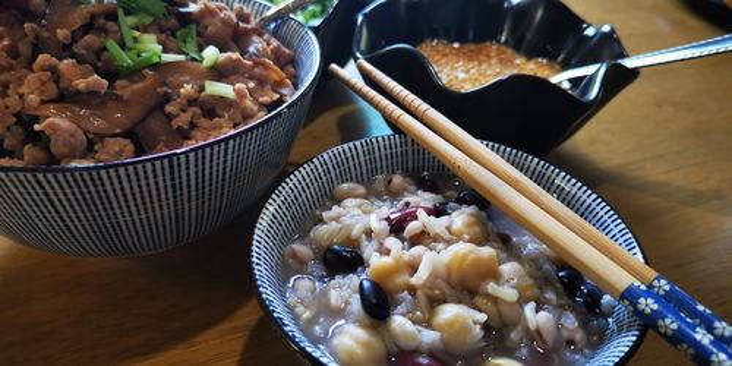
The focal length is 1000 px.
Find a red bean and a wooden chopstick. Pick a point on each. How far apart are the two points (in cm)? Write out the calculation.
Red bean: pixel (406, 217), depth ≈ 30.8 cm
Wooden chopstick: pixel (545, 201), depth ≈ 29.1 cm
Offset in the image plane ≈ 4.0 cm
Depth offset = 30.8 - 29.1 = 1.7 cm
Distance = √(offset in the image plane² + depth offset²) = √(4.0² + 1.7²) = 4.3 cm
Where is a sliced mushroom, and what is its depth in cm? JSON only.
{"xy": [107, 107], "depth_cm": 30.7}
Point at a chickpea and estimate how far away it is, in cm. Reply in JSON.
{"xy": [458, 327], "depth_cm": 27.3}
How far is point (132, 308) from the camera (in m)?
0.319
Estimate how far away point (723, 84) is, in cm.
45.3
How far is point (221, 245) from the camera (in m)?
0.343
